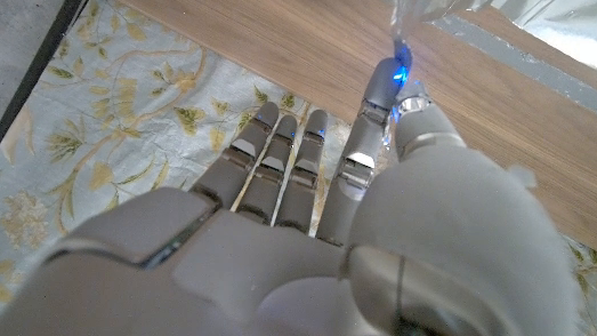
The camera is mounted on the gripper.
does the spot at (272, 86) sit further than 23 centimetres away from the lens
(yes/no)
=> yes
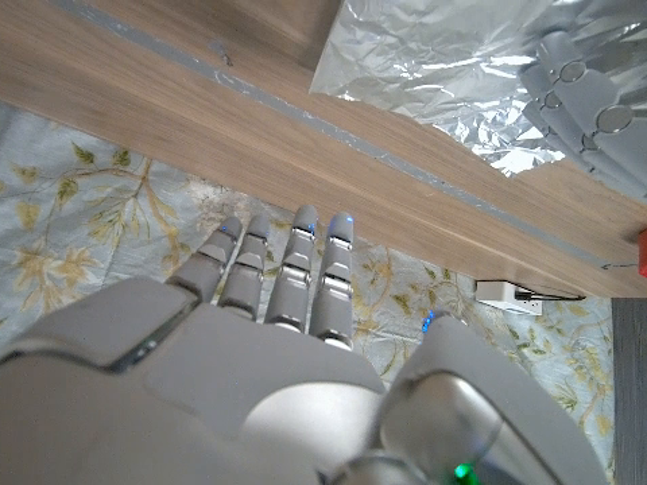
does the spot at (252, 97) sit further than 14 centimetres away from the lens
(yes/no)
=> yes
